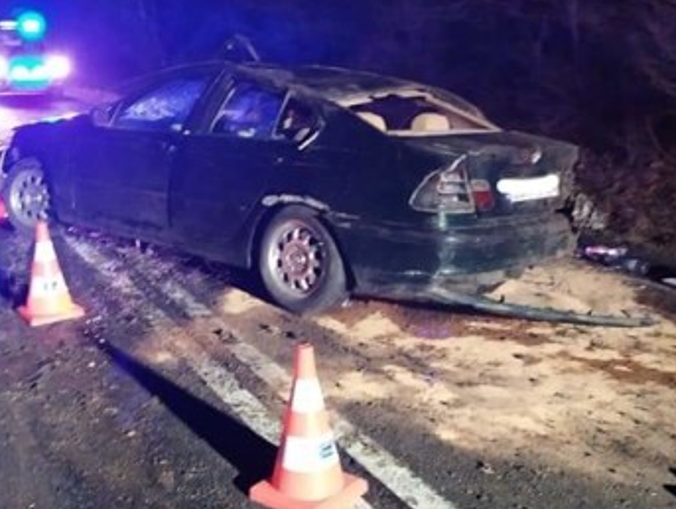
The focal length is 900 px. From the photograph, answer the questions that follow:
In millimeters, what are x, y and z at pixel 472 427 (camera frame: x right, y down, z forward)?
(584, 763, 4167)

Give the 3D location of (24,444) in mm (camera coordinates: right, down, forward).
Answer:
(-1382, 842, 3896)

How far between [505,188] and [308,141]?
3.85 ft

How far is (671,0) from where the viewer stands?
8.39 m

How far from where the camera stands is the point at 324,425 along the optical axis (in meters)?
3.51

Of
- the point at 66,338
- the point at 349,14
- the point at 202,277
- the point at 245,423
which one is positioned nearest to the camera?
the point at 245,423

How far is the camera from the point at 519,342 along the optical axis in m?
5.19

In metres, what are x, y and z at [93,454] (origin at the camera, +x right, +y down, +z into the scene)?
(-1.05, 0.86, 3.84)

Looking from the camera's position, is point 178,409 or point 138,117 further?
point 138,117

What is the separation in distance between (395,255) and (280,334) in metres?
0.80

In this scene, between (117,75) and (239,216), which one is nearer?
(239,216)

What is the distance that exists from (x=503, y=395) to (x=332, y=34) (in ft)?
37.0

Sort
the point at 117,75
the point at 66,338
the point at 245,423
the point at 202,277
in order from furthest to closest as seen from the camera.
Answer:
the point at 117,75, the point at 202,277, the point at 66,338, the point at 245,423

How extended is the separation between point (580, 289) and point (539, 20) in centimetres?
573

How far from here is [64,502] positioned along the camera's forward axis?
11.4 ft

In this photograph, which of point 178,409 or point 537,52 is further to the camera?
point 537,52

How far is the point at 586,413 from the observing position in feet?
14.2

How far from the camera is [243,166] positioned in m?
5.73

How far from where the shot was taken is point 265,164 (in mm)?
5623

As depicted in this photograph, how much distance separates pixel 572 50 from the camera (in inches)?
410

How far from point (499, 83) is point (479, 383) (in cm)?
804

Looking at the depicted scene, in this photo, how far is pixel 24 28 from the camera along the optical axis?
1865cm

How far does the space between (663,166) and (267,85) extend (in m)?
4.51
